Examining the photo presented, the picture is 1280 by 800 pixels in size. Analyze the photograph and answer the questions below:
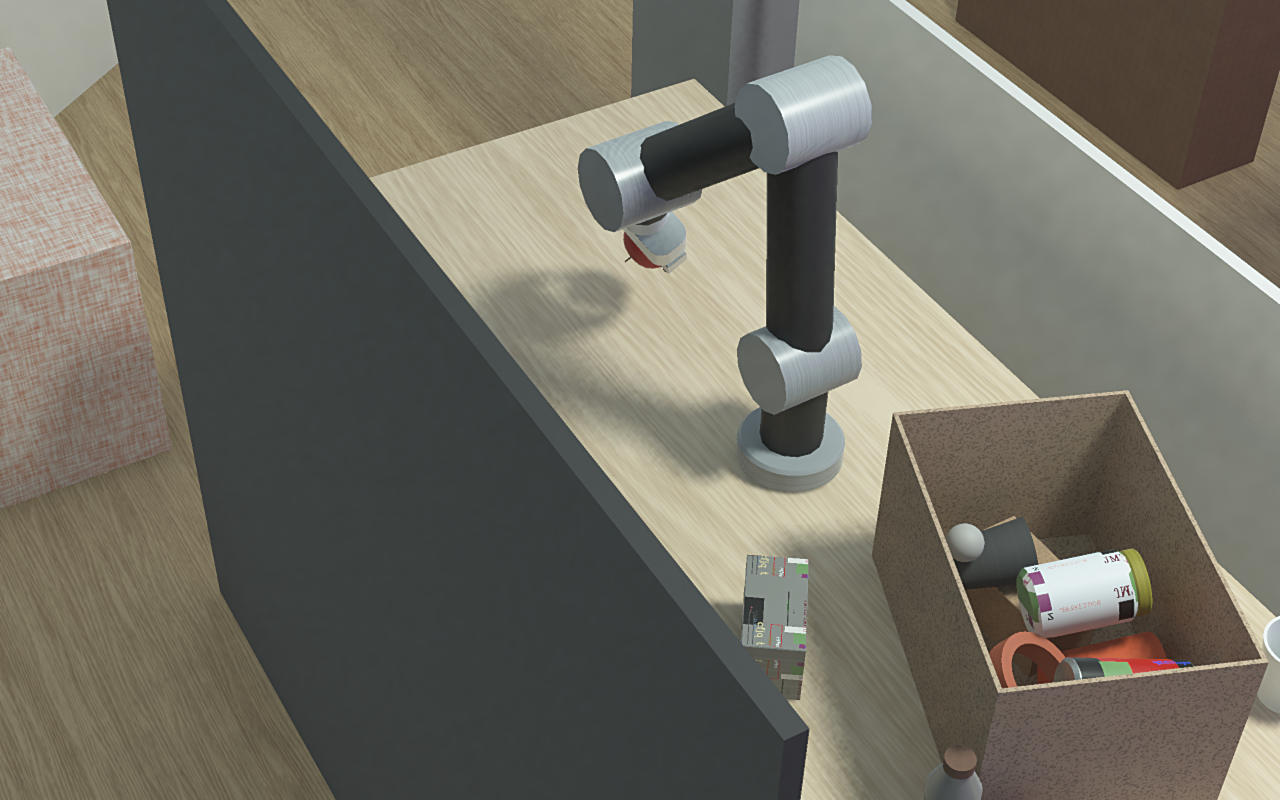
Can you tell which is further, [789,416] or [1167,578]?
[789,416]

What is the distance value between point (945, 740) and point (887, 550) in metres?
0.244

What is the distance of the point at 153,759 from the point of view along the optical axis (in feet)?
9.149

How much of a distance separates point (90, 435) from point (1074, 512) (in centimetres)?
172.9

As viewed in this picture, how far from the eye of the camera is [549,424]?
1.456 metres

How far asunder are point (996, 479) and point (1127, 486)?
0.140m

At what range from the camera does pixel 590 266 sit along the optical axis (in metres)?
2.532

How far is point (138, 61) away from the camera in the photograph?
7.443ft

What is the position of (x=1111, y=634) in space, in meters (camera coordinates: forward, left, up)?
(2.068, -0.513, -0.255)

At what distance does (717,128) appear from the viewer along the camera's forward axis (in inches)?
78.86

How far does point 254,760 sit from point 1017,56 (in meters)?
2.372

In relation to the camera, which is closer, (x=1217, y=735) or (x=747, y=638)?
(x=1217, y=735)

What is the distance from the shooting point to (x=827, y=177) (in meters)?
1.989

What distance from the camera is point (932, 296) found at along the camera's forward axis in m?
2.853

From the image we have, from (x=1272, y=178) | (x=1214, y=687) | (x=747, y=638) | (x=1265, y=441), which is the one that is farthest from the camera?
(x=1272, y=178)

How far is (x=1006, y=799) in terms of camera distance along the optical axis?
184.5cm

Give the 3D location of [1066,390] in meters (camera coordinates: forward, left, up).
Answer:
(2.632, -0.591, 0.013)
